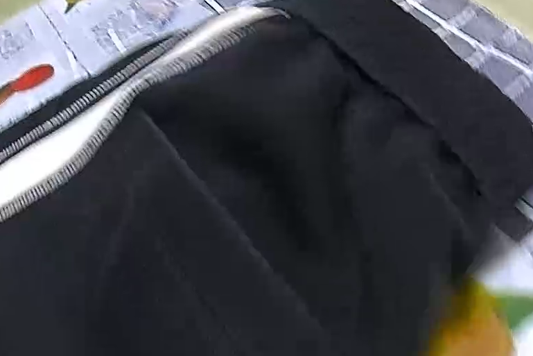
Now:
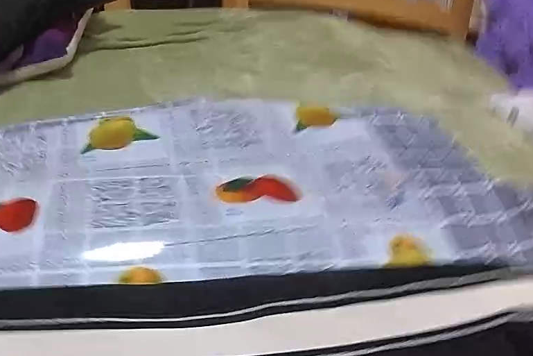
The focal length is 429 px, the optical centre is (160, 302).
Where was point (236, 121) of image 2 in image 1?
[10, 36]
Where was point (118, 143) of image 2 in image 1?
out of view
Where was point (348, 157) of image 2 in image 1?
[116, 8]
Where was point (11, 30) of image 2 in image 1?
out of view
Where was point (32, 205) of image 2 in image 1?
out of view
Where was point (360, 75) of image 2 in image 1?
out of view
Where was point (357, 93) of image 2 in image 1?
out of view
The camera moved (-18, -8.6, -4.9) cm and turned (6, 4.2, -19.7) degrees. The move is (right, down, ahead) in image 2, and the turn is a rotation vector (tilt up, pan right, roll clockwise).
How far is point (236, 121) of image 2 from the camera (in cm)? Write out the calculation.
Match in image 1: (10, 36)
Lens distortion: too large to triangulate
Estimated depth ≈ 46.7 cm
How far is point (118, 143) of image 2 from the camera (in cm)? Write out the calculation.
Match in image 1: out of view, so can't triangulate
Estimated depth ≈ 44.3 cm
